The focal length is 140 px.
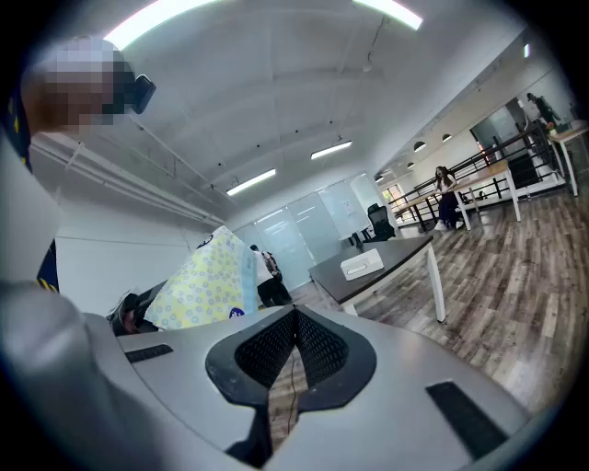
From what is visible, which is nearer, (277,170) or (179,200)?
(179,200)

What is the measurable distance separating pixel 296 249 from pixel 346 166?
3.23 metres

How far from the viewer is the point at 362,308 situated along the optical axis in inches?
60.14

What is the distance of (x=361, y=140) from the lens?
3879 millimetres

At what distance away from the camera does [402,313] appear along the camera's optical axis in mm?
1077

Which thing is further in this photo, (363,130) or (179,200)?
(363,130)

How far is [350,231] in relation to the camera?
13.268 feet

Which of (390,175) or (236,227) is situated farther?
(390,175)

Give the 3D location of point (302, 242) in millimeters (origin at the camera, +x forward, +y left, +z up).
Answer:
(3934, -162, -178)

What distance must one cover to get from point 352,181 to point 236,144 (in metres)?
3.56

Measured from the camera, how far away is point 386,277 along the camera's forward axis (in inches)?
25.99

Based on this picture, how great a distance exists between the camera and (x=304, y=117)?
8.755 feet

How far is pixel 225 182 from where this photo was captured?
3.31 meters

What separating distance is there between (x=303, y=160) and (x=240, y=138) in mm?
2118

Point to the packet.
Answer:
(204,286)

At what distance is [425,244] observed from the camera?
69.4 centimetres

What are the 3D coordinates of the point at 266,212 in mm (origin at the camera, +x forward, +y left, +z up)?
(3963, 878, 677)

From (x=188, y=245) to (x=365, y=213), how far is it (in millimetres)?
4872
